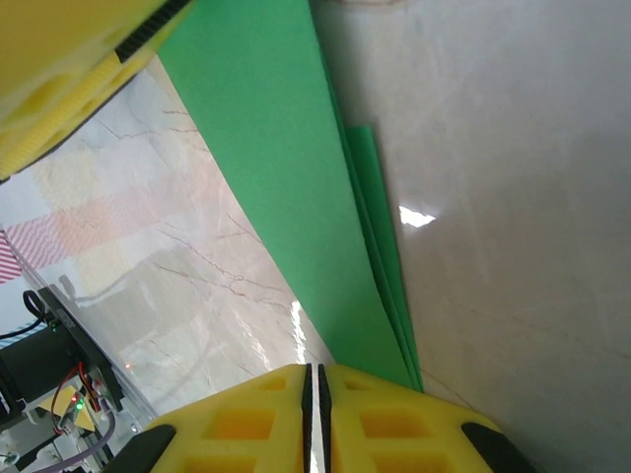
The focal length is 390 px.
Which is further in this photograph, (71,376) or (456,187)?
(71,376)

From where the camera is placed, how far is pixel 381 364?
0.076 meters

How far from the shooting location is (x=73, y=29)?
4.5cm

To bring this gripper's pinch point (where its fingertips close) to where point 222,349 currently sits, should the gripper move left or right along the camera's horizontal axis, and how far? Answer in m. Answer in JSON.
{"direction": "left", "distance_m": 0.033}

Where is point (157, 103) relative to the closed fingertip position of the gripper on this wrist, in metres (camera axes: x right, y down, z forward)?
(-0.041, -0.070, 0.007)

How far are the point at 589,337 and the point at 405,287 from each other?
0.086 feet

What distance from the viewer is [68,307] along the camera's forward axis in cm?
40.9

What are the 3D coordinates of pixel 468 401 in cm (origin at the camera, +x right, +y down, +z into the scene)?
(2.7, 2.8, 6.6)

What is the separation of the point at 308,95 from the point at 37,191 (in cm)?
27.6

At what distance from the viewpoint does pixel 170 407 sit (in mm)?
244

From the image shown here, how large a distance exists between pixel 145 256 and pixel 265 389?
0.102 meters

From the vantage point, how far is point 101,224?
184 mm

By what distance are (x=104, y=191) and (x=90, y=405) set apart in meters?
0.376

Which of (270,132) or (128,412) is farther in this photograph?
(128,412)

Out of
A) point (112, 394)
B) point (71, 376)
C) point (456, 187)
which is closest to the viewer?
point (456, 187)

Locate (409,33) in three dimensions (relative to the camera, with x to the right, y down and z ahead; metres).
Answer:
(0.012, -0.026, 0.048)

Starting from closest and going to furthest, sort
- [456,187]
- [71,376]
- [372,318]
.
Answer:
[456,187] < [372,318] < [71,376]

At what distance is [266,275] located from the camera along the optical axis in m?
0.096

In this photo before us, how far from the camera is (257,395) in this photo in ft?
0.238

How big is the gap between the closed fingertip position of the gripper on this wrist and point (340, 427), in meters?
0.031

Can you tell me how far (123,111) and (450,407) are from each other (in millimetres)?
116

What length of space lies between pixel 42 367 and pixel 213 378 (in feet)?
1.082

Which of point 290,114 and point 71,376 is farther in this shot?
point 71,376

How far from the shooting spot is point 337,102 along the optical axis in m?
0.060

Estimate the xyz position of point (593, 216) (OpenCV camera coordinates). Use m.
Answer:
(0.031, -0.002, 0.043)

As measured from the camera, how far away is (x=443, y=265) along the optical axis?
59 mm

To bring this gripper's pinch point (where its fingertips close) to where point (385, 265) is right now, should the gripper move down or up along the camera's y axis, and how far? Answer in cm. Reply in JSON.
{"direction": "up", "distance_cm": 3.0}
